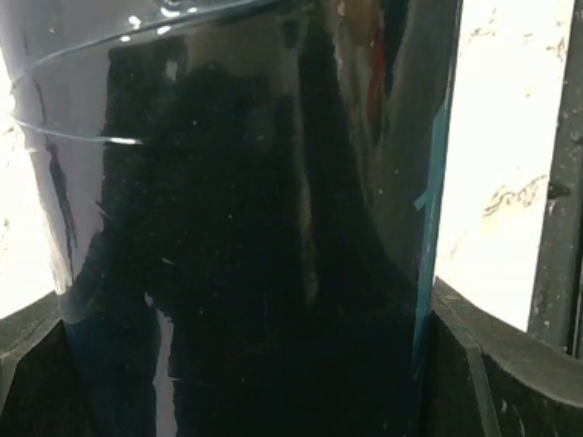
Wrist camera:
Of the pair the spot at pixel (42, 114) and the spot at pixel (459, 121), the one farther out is the spot at pixel (459, 121).
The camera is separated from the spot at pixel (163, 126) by 8 cm.
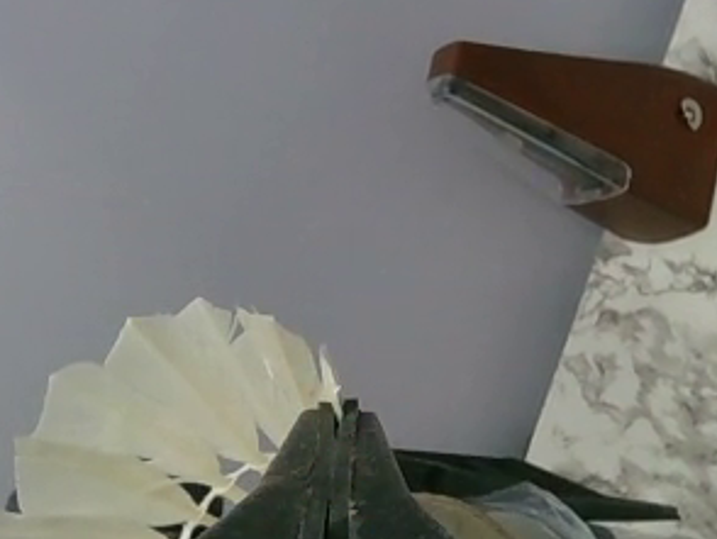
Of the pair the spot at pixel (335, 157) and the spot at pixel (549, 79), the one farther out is the spot at pixel (335, 157).
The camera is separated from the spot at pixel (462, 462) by 35 cm.
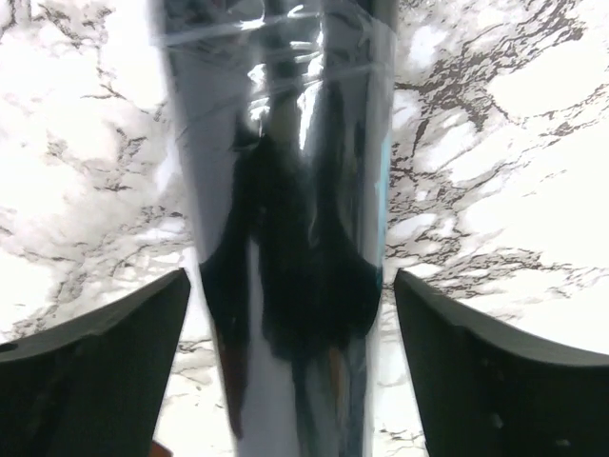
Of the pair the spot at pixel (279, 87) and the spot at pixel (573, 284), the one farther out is the spot at pixel (573, 284).
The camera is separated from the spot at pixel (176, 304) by 14 cm.
